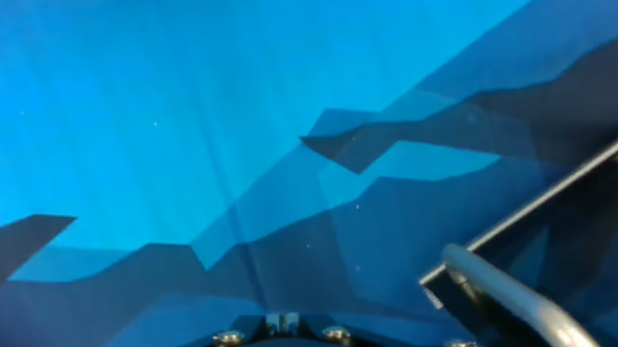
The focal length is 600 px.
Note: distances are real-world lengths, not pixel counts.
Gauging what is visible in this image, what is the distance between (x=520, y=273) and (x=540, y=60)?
0.166 metres

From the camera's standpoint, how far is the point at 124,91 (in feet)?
1.430

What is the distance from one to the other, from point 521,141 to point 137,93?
0.295m

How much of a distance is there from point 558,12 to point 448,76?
98 mm

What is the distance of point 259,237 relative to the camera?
458mm

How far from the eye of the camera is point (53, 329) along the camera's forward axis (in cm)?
44.8

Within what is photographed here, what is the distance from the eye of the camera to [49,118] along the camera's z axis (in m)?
0.432

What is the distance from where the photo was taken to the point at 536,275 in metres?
0.482

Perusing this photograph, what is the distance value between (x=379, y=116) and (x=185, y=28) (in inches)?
6.25

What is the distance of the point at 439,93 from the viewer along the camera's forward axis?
46.3 cm

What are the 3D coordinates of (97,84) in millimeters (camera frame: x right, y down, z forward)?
(-154, -65, 433)

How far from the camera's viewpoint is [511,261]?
1.570 ft

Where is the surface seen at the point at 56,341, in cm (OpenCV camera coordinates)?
(-19.0, 12.6, 44.9)

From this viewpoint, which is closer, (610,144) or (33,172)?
(33,172)

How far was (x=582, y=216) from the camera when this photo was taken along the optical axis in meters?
0.482

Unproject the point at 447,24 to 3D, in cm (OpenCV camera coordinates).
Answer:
(10.5, -11.3, 45.9)

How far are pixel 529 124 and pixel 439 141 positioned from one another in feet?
0.236

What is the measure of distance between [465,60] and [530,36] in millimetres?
54

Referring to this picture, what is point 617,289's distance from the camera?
0.487 meters
